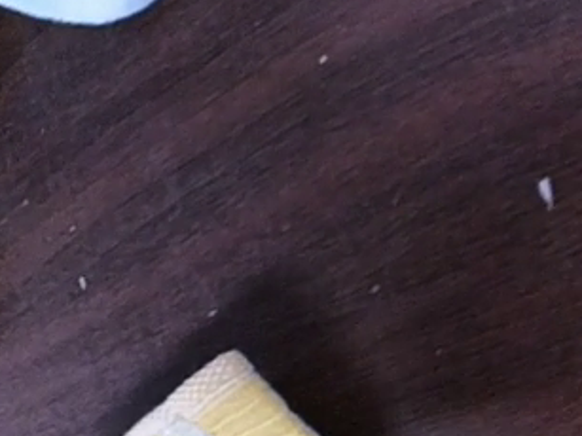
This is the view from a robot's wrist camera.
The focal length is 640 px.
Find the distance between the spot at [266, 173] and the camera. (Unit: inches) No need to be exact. 5
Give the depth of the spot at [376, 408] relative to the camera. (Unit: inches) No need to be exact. 5
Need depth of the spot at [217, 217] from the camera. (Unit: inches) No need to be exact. 5
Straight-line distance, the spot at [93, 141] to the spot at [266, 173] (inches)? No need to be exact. 2
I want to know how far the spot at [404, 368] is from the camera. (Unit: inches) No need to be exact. 5
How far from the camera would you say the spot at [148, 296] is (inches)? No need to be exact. 6
